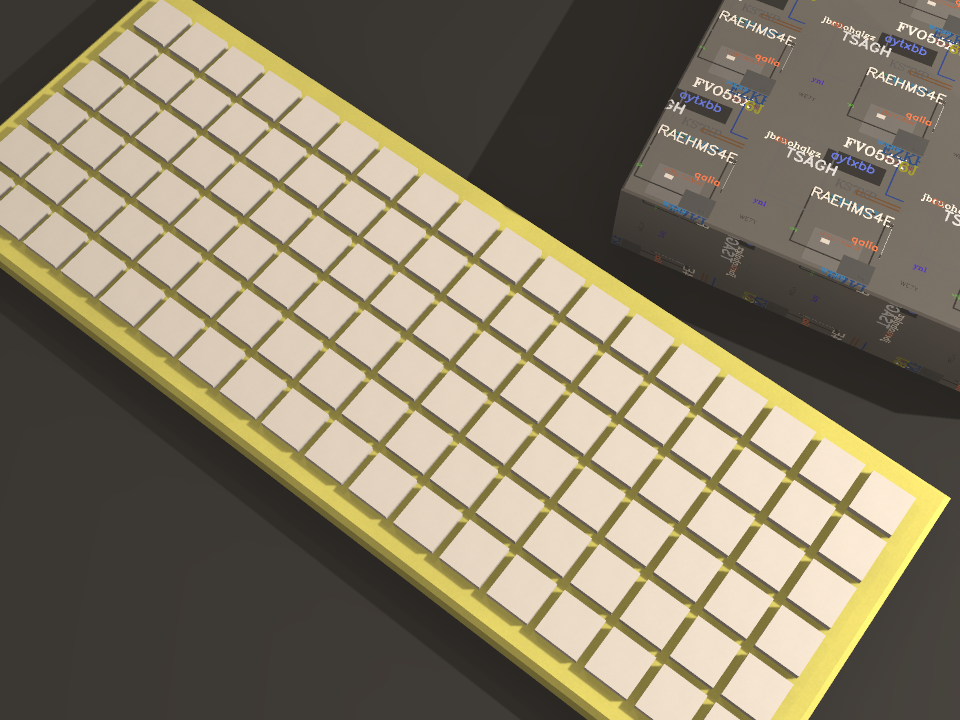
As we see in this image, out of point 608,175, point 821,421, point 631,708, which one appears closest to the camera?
point 631,708

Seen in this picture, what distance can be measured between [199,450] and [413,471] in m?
0.077

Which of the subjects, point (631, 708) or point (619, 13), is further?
point (619, 13)

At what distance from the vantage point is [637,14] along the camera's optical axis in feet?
1.721

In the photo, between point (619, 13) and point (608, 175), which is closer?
point (608, 175)

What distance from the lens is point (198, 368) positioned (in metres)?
0.437

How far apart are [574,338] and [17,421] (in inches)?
7.73

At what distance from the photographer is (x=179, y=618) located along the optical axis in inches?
16.42

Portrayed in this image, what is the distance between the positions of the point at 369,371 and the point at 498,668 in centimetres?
10.9

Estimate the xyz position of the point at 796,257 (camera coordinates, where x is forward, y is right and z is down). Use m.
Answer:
(0.433, 0.107, -0.035)

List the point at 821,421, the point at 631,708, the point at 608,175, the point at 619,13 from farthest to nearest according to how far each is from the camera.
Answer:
the point at 619,13 > the point at 608,175 > the point at 821,421 > the point at 631,708

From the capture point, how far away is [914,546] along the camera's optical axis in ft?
1.361

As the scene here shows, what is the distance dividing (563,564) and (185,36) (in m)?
0.254

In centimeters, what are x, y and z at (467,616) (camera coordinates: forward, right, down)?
(40.5, -0.4, 8.1)

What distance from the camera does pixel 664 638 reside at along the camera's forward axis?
398mm

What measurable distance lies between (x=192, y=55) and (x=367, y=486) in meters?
0.190

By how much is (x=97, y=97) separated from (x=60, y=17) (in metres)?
0.061

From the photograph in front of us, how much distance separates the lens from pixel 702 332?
0.463 metres

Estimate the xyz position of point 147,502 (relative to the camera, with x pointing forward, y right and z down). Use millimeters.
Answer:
(434, -113, 48)

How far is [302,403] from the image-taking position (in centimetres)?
43.1

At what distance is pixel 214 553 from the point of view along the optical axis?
0.427 meters

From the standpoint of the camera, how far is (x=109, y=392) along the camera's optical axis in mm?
451
